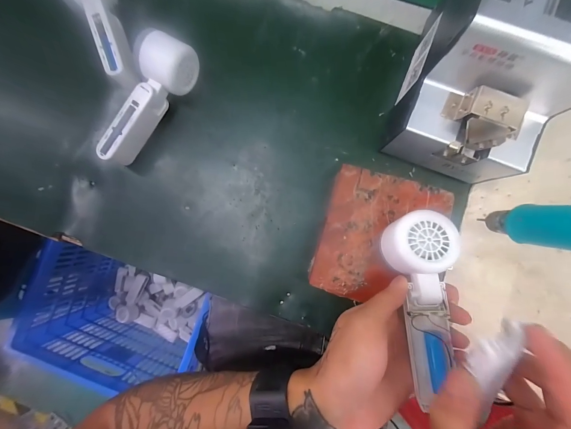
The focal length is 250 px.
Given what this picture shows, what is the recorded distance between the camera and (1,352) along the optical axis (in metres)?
0.831

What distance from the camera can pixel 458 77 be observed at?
24.2cm

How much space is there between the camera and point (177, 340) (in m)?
0.866

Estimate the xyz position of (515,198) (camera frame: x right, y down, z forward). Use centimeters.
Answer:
(28.8, -2.0, 31.3)

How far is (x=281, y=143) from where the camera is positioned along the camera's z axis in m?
0.331

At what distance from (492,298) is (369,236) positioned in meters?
0.178

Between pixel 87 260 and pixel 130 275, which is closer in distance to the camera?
pixel 87 260

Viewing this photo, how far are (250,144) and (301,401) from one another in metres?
0.282

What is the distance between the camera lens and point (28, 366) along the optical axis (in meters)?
0.917

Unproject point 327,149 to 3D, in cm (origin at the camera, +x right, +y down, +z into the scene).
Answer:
(5.4, -8.4, 32.6)

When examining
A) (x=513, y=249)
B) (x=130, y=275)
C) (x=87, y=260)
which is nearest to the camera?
(x=513, y=249)

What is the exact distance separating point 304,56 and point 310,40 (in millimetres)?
22

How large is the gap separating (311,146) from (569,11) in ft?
0.840

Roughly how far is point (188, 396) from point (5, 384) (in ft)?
3.867

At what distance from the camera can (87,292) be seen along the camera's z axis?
0.792 meters

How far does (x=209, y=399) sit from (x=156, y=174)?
0.267 m

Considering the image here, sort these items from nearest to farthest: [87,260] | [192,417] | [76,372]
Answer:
[192,417] → [76,372] → [87,260]

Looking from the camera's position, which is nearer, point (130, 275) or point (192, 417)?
point (192, 417)

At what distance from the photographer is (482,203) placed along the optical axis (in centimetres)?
31.6

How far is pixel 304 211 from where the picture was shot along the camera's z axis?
1.062 ft

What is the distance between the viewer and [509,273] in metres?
0.306

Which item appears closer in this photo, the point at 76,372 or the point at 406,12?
the point at 406,12

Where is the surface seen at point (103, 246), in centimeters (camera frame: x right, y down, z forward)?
(-22.8, 4.0, 31.3)
